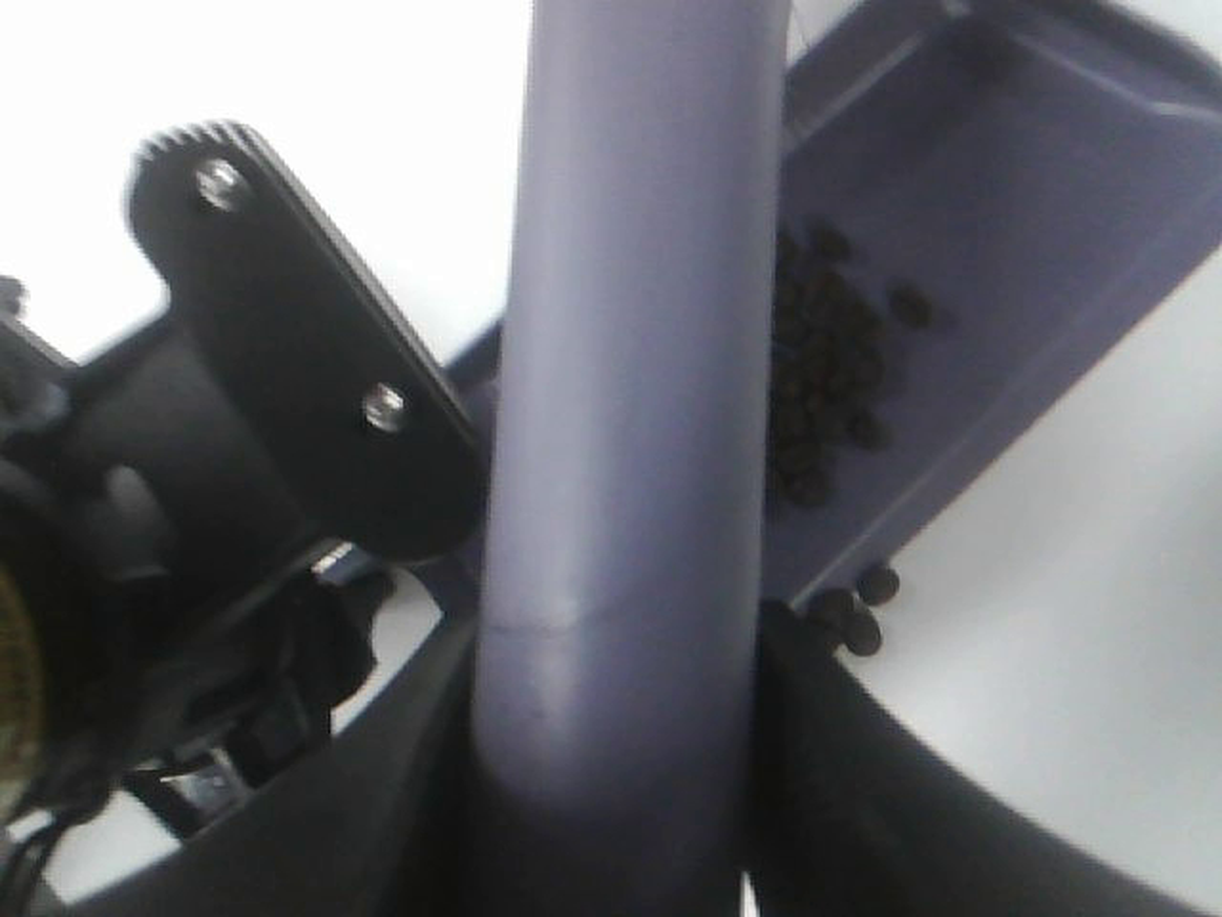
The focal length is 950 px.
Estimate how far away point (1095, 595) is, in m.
0.21
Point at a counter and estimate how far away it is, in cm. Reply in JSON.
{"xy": [1070, 633], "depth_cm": 21.6}
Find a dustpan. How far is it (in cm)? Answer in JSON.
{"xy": [1012, 155], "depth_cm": 21.9}
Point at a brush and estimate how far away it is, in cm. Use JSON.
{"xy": [631, 383], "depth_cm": 9.3}
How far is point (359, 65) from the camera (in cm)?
28.4
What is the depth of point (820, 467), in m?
0.23
